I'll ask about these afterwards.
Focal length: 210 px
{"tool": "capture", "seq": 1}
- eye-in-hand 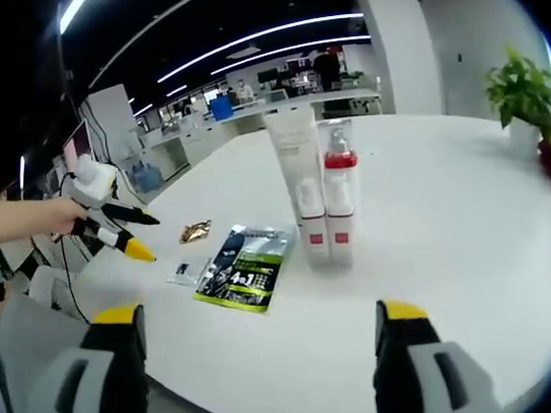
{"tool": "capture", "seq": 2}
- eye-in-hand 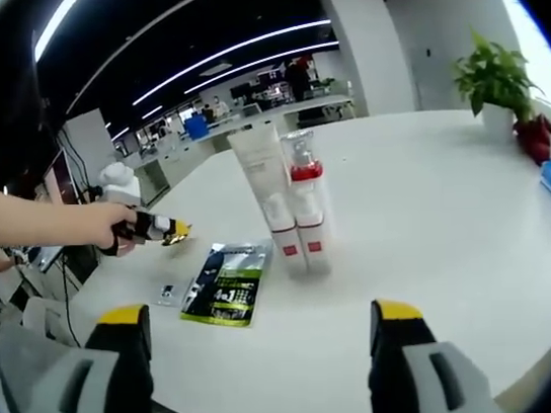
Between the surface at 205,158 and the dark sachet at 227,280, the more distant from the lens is the surface at 205,158.
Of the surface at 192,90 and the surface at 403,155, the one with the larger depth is the surface at 192,90.
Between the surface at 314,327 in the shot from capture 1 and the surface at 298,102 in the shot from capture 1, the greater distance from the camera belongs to the surface at 298,102 in the shot from capture 1.
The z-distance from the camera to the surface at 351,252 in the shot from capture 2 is 277 mm.
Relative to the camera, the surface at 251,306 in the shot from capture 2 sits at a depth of 246 mm.
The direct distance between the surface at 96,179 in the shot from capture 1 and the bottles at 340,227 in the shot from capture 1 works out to 342 mm.
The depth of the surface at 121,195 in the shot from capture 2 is 263 mm.
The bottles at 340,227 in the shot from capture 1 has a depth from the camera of 218 mm.
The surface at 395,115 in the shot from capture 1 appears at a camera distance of 890 mm.
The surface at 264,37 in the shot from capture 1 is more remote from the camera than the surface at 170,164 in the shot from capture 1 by 550 mm.
